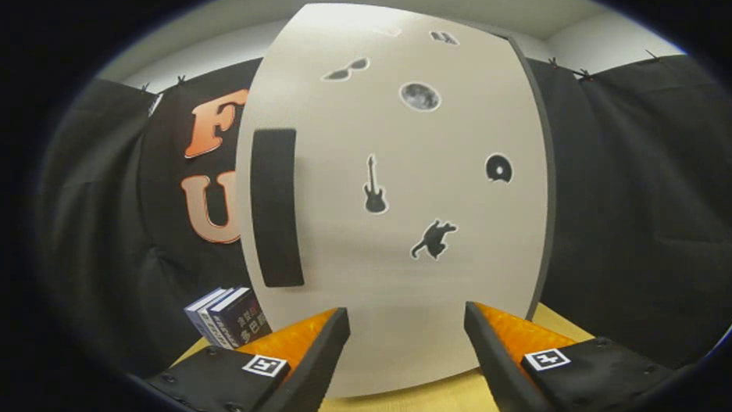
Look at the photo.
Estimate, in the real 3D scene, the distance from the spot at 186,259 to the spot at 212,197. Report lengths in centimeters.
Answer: 33.2cm
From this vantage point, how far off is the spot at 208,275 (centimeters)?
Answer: 83.7cm
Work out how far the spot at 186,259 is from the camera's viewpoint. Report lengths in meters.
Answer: 0.841m
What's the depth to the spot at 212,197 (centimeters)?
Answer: 81.8cm
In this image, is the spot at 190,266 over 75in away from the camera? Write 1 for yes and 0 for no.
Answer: 0
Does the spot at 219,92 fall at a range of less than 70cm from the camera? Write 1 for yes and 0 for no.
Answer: 0
